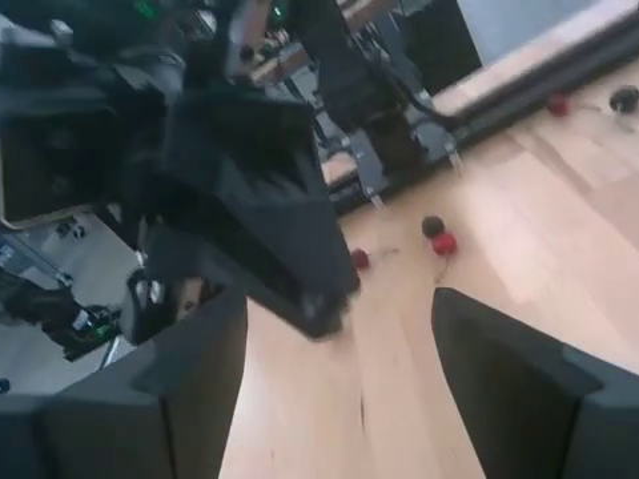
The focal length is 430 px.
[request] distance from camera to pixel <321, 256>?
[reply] 0.142 m, roughly.
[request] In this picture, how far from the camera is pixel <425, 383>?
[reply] 0.340 m or so.
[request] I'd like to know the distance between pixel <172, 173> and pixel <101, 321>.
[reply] 0.663 m
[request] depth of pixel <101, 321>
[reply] About 0.717 m from the camera.
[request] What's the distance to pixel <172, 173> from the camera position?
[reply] Maybe 0.157 m.
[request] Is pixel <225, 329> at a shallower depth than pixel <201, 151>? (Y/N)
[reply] Y
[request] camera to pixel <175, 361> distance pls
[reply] Approximately 0.067 m.
